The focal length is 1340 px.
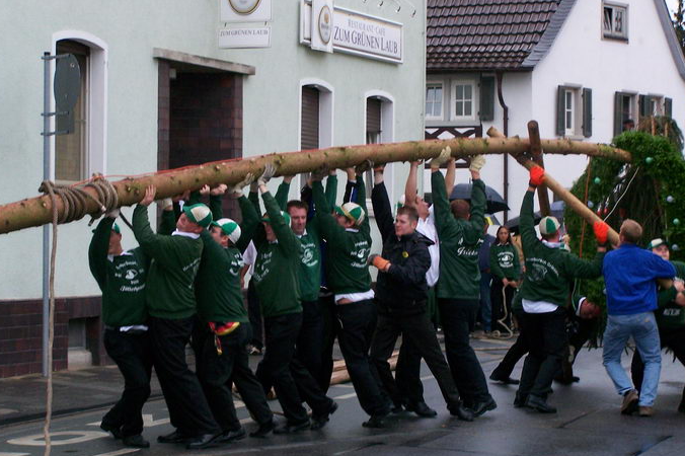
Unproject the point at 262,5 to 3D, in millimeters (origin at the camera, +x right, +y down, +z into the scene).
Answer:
(-994, -2780, 16704)

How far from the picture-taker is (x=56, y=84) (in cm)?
1332

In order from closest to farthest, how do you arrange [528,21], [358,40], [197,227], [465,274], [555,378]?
[197,227] < [465,274] < [555,378] < [358,40] < [528,21]

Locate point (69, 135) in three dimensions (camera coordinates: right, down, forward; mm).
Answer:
(-3158, -1072, 15458)

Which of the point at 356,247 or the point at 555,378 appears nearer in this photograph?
the point at 356,247

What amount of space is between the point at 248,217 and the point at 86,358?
5343 mm

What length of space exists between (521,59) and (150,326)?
22011 mm

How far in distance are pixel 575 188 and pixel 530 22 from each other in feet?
59.3

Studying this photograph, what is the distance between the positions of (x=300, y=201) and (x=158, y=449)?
8.54ft

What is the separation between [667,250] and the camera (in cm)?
1250

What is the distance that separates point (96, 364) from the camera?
50.3 feet

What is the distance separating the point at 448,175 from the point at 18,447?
446 cm

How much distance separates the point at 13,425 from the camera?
37.2ft

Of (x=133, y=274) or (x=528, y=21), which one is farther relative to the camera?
(x=528, y=21)

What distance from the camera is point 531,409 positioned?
474 inches

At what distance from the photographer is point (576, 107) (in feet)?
107

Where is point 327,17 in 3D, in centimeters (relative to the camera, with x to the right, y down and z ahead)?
(-22, -308, 1956)

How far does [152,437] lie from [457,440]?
239cm

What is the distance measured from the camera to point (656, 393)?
1196 cm

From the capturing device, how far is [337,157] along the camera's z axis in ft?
36.0

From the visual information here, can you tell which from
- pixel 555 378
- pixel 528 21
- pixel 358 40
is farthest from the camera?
pixel 528 21

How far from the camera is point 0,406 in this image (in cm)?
1199

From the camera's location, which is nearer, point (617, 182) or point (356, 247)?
point (356, 247)
